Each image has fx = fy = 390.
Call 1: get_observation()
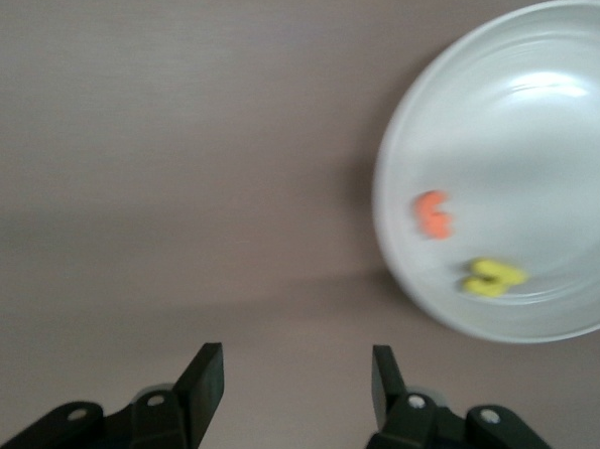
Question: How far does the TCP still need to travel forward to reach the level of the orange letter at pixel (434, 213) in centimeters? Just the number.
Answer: 8.9

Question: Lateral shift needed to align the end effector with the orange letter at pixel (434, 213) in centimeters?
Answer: right: 8.1

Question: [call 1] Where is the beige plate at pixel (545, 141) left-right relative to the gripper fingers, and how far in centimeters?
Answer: right: 14.6

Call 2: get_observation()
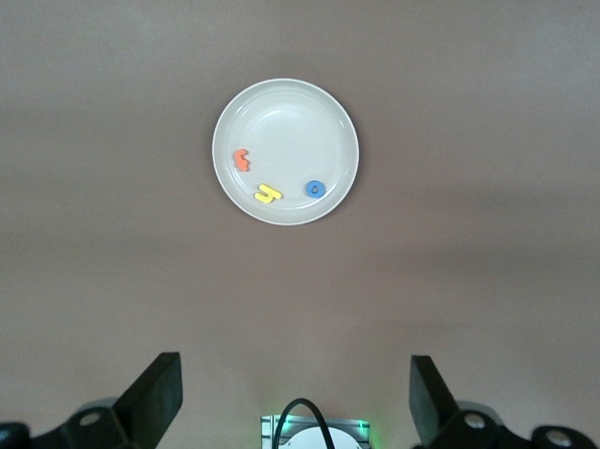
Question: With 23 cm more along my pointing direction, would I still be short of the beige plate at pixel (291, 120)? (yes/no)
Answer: Yes.

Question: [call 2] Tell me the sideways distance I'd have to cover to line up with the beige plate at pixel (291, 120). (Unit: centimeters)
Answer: left: 3.1

